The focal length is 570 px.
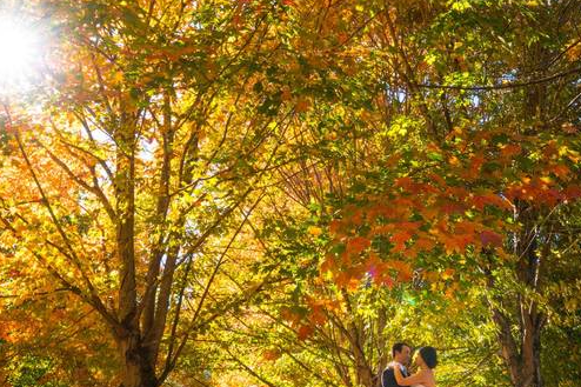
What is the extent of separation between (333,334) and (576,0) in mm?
7441

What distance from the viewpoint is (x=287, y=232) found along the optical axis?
210 inches

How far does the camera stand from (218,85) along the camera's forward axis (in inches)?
188

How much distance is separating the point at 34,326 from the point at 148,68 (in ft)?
16.9

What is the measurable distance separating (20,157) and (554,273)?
31.7 ft

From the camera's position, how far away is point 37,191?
246 inches

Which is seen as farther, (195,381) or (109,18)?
(195,381)

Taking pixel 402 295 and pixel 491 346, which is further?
pixel 491 346

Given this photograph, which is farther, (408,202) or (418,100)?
(418,100)

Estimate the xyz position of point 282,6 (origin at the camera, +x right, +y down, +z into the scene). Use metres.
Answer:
(-0.08, -1.51, 4.68)

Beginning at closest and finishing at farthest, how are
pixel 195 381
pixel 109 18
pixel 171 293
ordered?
pixel 109 18 → pixel 171 293 → pixel 195 381

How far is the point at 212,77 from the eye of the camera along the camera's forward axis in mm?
4686

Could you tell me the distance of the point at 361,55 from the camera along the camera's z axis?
23.1 ft

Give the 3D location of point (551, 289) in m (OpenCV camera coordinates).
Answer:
(3.91, 1.48, 9.52)

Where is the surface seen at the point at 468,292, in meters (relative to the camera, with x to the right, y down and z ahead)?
(2.14, 1.22, 7.48)

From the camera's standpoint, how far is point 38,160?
20.4 feet

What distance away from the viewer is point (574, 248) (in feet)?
36.8

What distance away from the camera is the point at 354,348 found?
11.6m

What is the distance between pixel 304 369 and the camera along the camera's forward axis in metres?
13.6

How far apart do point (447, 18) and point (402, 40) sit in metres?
1.79

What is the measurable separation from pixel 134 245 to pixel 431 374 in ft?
13.2

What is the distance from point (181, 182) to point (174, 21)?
5.23 feet

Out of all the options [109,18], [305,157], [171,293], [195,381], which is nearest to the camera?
[109,18]
